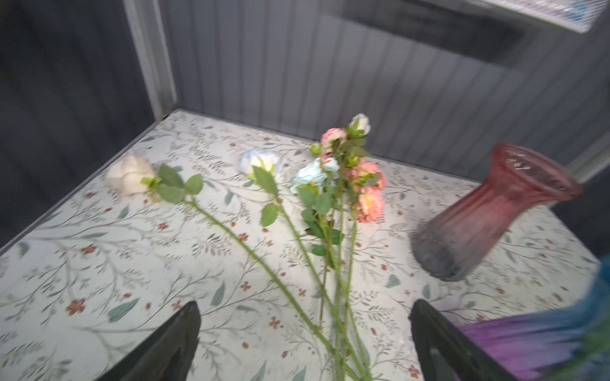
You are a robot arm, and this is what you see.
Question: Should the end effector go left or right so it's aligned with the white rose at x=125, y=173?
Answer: left

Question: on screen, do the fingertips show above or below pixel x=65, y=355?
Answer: above

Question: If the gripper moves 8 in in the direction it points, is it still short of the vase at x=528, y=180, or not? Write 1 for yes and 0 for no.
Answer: 0

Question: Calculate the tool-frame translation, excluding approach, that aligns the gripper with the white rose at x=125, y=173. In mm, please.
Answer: left by 281 mm, then down by 41 mm

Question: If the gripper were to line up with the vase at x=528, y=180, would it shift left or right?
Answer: right

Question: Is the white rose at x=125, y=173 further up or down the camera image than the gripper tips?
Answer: up

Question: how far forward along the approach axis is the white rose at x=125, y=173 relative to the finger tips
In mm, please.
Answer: 256 mm

